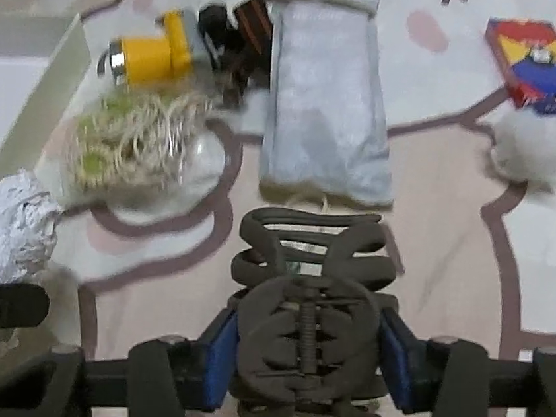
The width of the grey pouch at 325,134 is 0.068 m.
The grey pouch at 325,134 is at a depth of 0.289 m.
